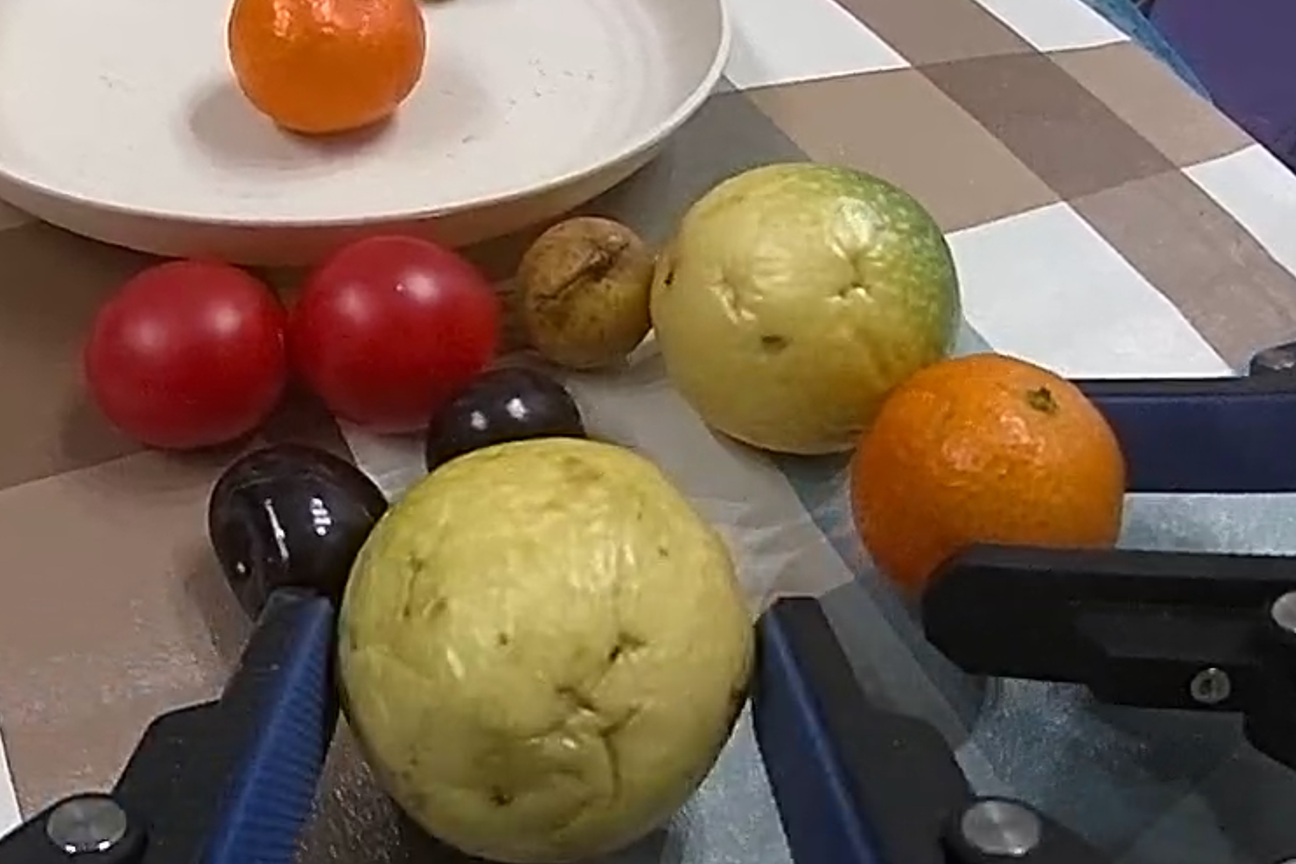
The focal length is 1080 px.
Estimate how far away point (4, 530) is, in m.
0.15
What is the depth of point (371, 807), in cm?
13.1
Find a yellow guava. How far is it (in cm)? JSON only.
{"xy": [546, 696], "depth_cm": 9.9}
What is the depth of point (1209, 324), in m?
0.23
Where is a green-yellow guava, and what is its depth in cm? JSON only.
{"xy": [800, 303], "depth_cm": 15.0}
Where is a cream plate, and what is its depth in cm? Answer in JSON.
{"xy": [14, 118], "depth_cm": 21.5}
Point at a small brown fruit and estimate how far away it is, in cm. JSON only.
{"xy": [579, 291], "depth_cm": 17.6}
